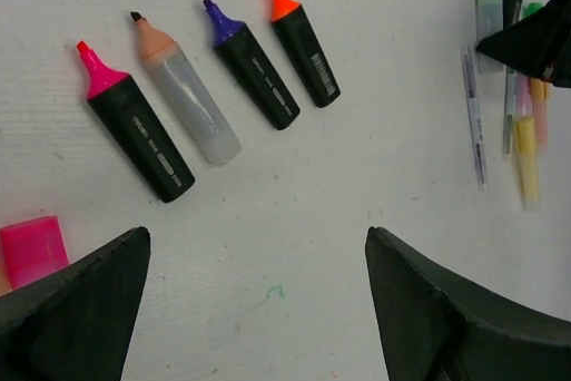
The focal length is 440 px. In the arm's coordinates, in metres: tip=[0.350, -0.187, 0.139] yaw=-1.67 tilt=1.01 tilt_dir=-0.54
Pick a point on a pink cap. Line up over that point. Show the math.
Pink cap: pixel (31, 245)
Spot straight below the gripper: (144, 206)
Error right in the picture ≈ -0.059 m
Error up in the picture ≈ -0.015 m
Picture right, in the arm's axes = (cos(yaw), sin(yaw)) = (cos(-1.67), sin(-1.67)) = (-0.099, -0.995)
Picture up, in the arm's axes = (-sin(yaw), cos(yaw)) = (0.995, -0.099)
Move = error right * picture right + error up * picture up = -0.059 * (-0.099, -0.995) + (-0.015) * (0.995, -0.099) = (-0.009, 0.060) m
Goal = tip + move = (0.350, -0.187) + (-0.009, 0.060) = (0.341, -0.127) m
Distance to move = sqrt((-0.009)^2 + 0.060^2) = 0.061 m
Lined up to begin with (within 0.02 m)? 0.061 >= 0.02, so no
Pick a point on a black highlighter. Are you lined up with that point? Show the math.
Black highlighter: pixel (237, 46)
Spot straight below the gripper: (144, 206)
Error right in the picture ≈ 0.052 m
Error up in the picture ≈ 0.101 m
Picture right, in the arm's axes = (cos(yaw), sin(yaw)) = (cos(-1.67), sin(-1.67)) = (-0.099, -0.995)
Picture up, in the arm's axes = (-sin(yaw), cos(yaw)) = (0.995, -0.099)
Move = error right * picture right + error up * picture up = 0.052 * (-0.099, -0.995) + 0.101 * (0.995, -0.099) = (0.095, -0.062) m
Goal = tip + move = (0.350, -0.187) + (0.095, -0.062) = (0.445, -0.249) m
Distance to move = sqrt(0.095^2 + (-0.062)^2) = 0.113 m
Lined up (within 0.02 m)? 0.113 >= 0.02, so no
